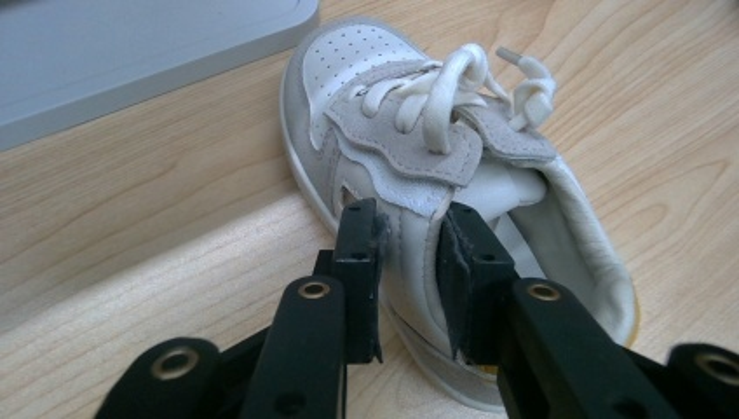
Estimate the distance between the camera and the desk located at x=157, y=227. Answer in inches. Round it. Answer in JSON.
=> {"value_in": 6}
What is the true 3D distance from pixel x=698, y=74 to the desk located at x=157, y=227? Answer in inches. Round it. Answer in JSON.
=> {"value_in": 11}
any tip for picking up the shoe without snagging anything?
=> grip the side wall, keep clear of the laces
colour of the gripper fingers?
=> black
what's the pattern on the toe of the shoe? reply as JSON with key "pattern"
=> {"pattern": "small perforated holes"}
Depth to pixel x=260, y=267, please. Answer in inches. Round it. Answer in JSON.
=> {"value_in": 6}
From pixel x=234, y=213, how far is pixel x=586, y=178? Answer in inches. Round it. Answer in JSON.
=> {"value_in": 6}
